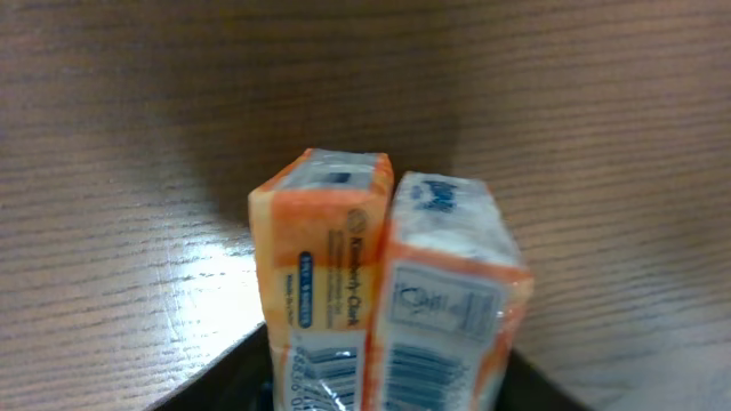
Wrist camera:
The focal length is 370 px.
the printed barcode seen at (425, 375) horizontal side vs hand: Right.
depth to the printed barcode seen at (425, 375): 2.4 inches.
